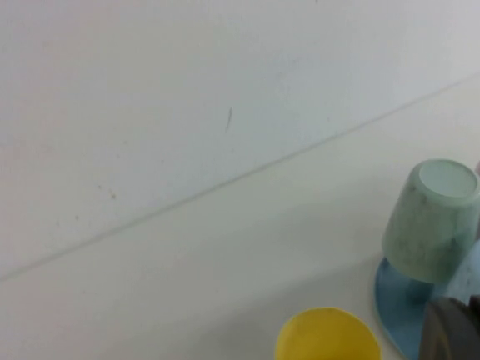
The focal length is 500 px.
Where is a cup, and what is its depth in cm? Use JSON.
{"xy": [328, 354], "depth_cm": 43.6}
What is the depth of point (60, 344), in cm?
49.7
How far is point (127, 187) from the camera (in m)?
0.56
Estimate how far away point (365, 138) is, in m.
0.71
